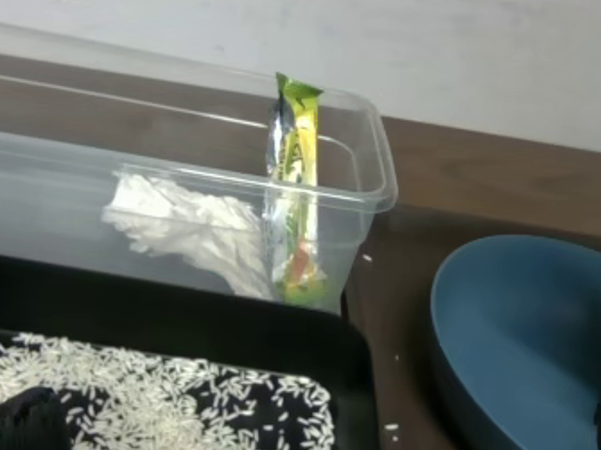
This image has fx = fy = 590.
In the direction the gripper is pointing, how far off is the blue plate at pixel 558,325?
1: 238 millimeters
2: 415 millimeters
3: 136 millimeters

1

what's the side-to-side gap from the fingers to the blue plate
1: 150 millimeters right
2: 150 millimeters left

1

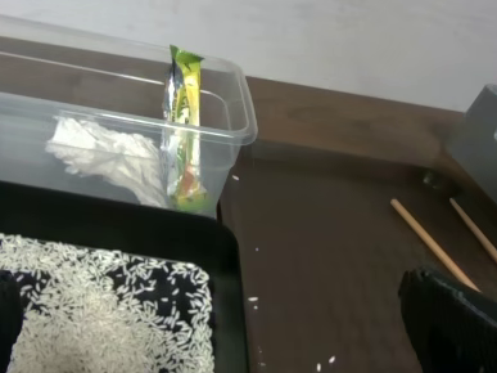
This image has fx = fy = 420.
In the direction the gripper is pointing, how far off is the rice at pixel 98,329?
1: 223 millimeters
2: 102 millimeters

2

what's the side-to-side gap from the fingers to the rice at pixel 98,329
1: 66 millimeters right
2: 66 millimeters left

2

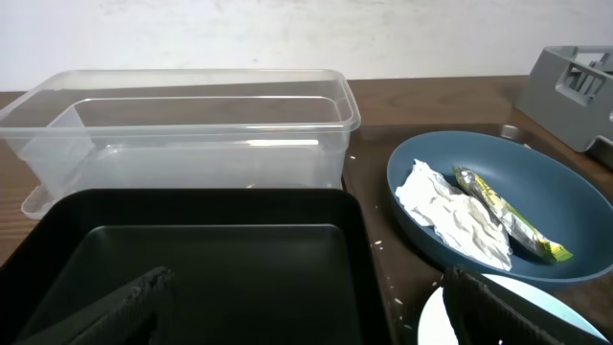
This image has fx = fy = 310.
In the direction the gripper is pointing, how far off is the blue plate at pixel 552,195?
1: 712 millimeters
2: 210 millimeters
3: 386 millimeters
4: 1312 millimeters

2

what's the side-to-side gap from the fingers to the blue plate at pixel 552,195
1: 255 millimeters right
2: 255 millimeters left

1

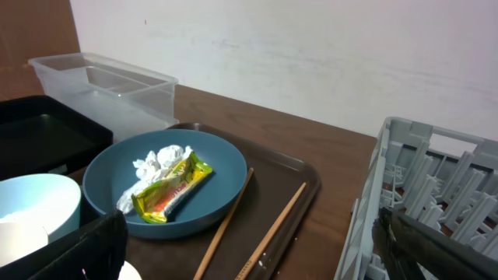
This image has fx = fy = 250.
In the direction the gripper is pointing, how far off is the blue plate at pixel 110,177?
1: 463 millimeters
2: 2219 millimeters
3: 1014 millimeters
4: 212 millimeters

4

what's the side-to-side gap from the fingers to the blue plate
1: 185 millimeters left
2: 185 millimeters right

1

